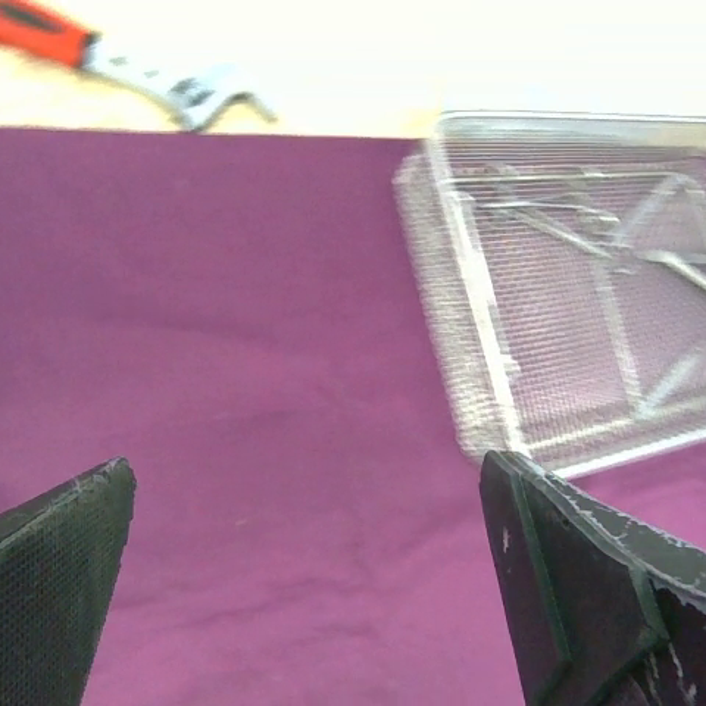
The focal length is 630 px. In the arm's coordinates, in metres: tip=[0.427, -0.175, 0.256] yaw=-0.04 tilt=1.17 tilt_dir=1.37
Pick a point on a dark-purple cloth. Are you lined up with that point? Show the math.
Dark-purple cloth: pixel (27, 302)
Spot straight below the gripper: (189, 514)
Gap right in the picture ≈ -0.100 m
Gap up in the picture ≈ 0.114 m
Picture right, in the arm's axes = (cos(yaw), sin(yaw)) = (cos(-0.04), sin(-0.04)) = (0.999, -0.040)
Picture up, in the arm's axes = (-sin(yaw), cos(yaw)) = (0.040, 0.999)
Move = gap right · picture right + gap up · picture up = -0.100 · (0.999, -0.040) + 0.114 · (0.040, 0.999) = (-0.095, 0.118) m
Target = tip + move = (0.427, -0.175) + (-0.095, 0.118) = (0.332, -0.057) m
Length of the move = √((-0.095)² + 0.118²) = 0.151 m
Lined up (within 0.02 m)? 0.151 ≥ 0.02, so no
